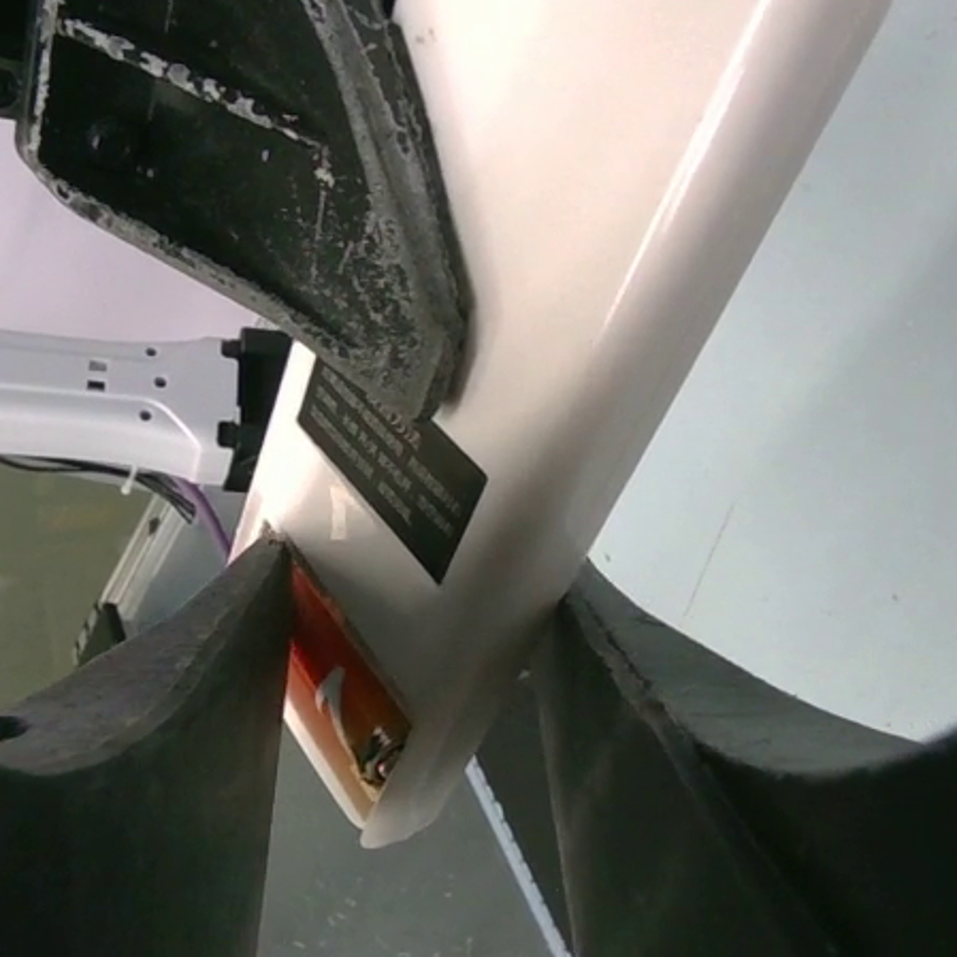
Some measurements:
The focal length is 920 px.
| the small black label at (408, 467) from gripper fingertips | 3.7 cm |
